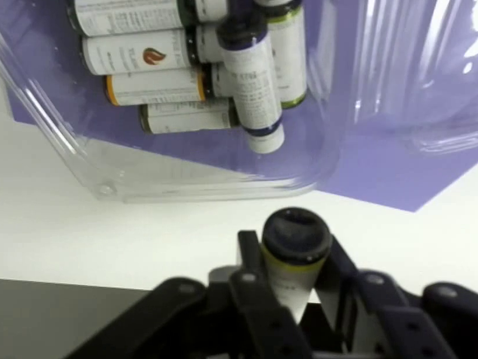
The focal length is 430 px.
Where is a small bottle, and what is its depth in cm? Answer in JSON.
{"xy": [294, 277], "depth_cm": 14.5}
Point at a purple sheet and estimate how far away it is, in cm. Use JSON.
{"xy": [394, 184], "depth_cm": 33.3}
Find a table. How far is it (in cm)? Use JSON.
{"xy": [11, 222], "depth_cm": 45.4}
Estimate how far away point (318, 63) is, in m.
0.245
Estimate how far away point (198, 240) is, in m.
0.446
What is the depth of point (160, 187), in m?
0.370
